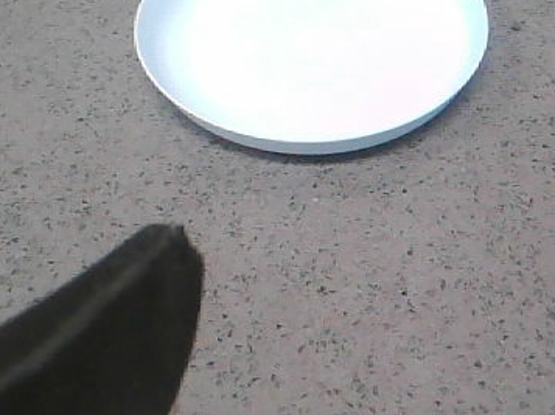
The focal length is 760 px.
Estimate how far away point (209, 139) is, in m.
0.370
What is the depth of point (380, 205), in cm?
34.3
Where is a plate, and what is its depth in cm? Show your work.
Location: (305, 36)
Edges: (136, 35), (487, 35)
Span in pixels = 487 − 136 = 351 px
True span ≈ 18.1 cm
Distance = focal length × true span / span in pixels = 760 × 18.1 / 351 = 39.2 cm
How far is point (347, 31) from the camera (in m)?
0.428
